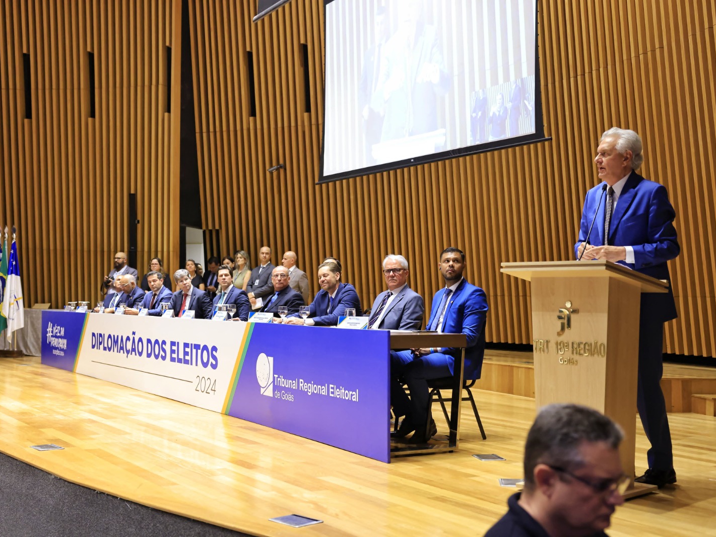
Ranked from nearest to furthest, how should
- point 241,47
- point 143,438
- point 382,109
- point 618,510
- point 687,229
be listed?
point 618,510 → point 143,438 → point 687,229 → point 382,109 → point 241,47

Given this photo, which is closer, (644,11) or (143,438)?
(143,438)

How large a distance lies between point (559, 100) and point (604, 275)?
191 inches

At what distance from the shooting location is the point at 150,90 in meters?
9.92

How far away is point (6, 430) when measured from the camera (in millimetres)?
3856

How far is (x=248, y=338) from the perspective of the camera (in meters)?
4.22

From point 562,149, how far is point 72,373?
18.1ft

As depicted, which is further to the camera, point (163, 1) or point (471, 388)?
point (163, 1)

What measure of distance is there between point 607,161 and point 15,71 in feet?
32.1

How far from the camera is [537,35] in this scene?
18.3 feet

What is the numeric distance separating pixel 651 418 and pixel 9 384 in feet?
18.2

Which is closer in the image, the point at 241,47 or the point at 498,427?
the point at 498,427

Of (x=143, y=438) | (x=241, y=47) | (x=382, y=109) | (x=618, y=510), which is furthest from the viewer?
(x=241, y=47)

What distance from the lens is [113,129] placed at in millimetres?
9946

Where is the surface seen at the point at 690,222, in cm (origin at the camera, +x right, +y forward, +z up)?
(278, 573, 38)

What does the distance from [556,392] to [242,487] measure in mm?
1264

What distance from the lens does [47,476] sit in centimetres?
286

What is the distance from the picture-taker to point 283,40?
9.02 metres

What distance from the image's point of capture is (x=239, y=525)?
2134 mm

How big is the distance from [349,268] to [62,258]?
173 inches

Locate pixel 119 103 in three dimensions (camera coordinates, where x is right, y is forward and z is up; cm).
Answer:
(-351, 993, 243)

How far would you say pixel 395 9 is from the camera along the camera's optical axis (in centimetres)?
673

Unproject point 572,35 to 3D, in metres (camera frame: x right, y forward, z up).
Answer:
(2.04, 6.49, 2.22)
